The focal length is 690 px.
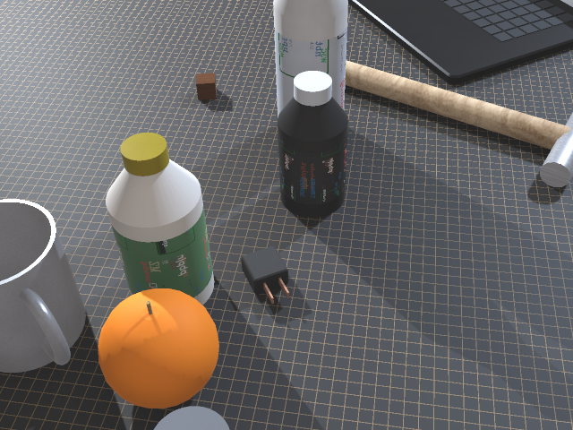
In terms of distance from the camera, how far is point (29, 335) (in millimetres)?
469

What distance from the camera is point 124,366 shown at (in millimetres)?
423

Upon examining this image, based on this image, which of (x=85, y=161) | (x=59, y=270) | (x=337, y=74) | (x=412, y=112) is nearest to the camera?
(x=59, y=270)

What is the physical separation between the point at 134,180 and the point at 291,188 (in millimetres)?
167

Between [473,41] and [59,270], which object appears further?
[473,41]

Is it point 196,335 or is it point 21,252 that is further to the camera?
point 21,252

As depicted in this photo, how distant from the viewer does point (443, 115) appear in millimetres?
694

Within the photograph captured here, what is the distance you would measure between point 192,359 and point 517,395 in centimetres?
22.0

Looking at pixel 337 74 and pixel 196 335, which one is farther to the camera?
pixel 337 74

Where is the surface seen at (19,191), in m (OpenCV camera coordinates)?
(-0.244, -0.022, 0.633)

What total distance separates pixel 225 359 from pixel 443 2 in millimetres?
565

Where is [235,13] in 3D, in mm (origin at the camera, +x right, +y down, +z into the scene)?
(-64, -253, 872)

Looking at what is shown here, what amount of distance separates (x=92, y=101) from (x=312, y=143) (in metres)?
0.305

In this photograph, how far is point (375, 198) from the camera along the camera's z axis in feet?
2.016

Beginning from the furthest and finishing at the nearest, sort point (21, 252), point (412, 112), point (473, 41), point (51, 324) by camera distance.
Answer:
1. point (473, 41)
2. point (412, 112)
3. point (21, 252)
4. point (51, 324)

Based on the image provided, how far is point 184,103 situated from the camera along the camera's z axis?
0.730 meters

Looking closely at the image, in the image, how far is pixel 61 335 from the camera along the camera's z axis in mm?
439

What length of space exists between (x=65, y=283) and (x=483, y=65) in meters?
0.498

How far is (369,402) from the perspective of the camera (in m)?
0.466

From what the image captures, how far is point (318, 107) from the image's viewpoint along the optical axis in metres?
0.538

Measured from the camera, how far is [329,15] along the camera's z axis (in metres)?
0.572

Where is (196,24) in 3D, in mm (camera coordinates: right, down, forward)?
(-111, -235, 854)

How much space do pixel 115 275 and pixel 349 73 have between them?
331 millimetres
